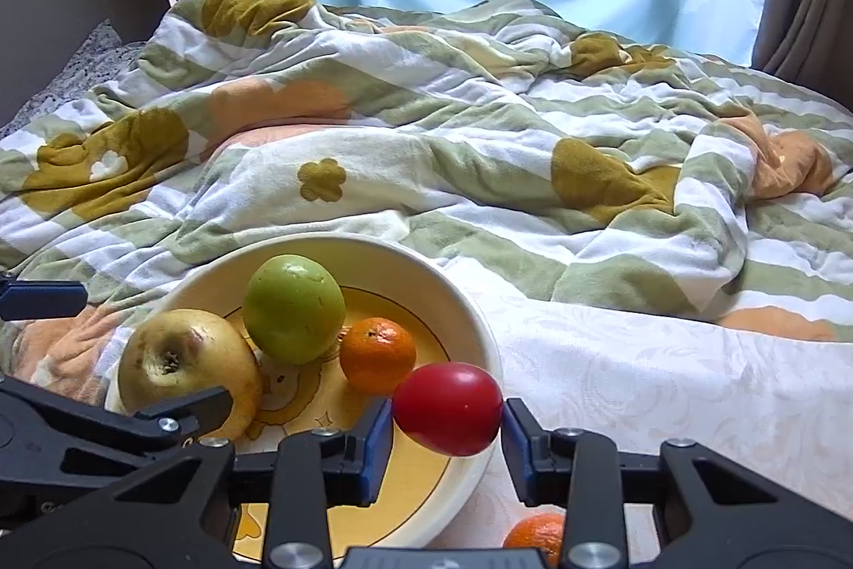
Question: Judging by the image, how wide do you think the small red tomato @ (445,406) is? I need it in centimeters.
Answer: 3

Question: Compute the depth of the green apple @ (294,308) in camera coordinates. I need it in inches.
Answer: 9

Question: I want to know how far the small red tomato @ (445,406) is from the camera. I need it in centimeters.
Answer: 13

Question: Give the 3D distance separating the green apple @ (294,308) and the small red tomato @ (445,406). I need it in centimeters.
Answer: 12

